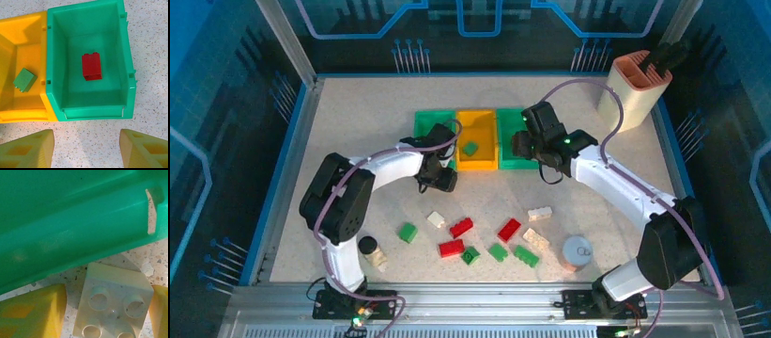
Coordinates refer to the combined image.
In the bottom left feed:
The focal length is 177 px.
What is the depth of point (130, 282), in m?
0.083
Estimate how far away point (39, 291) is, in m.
0.080
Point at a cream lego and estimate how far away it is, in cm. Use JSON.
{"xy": [114, 302], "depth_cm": 8.1}
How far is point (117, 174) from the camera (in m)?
0.083
